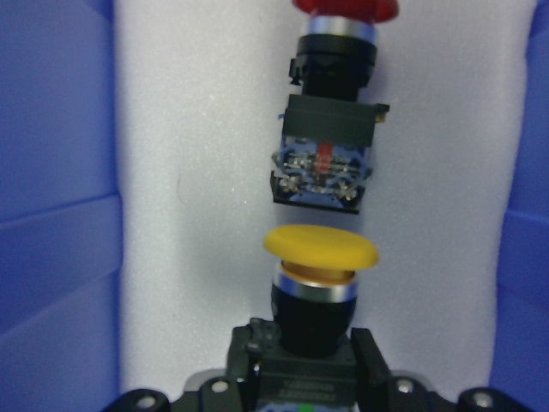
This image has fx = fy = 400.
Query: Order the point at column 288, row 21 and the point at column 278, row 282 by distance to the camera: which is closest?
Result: The point at column 278, row 282.
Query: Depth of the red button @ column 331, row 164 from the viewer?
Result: ~144 millimetres.
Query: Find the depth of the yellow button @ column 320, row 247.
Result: ~130 millimetres.
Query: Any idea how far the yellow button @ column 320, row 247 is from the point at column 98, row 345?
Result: ~104 millimetres.
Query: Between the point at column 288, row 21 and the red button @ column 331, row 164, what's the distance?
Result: ~67 millimetres.
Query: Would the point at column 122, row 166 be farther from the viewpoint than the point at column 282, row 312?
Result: Yes.
